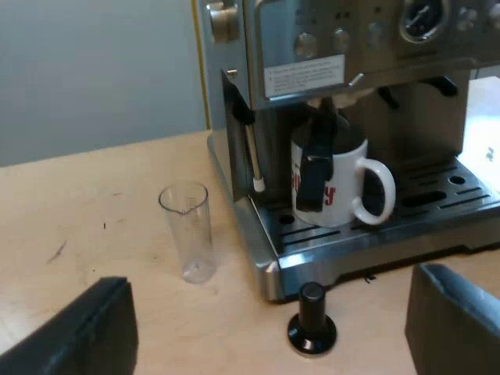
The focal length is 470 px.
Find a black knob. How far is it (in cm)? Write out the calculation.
Location: (311, 316)
Edge pixels: (291, 318), (330, 318)
Span in pixels = 330 - 291 = 39 px
Physical span ≈ 3.9 cm
Depth = focal length · physical span / span in pixels = 470 · 3.9 / 39 = 47.0 cm
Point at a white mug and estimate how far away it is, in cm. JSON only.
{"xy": [350, 176], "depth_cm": 48.3}
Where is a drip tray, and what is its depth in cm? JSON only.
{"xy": [437, 199], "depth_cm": 55.5}
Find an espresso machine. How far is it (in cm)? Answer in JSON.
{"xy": [312, 47], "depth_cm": 37.4}
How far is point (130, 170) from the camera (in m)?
0.725
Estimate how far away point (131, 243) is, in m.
0.597
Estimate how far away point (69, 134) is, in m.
1.166
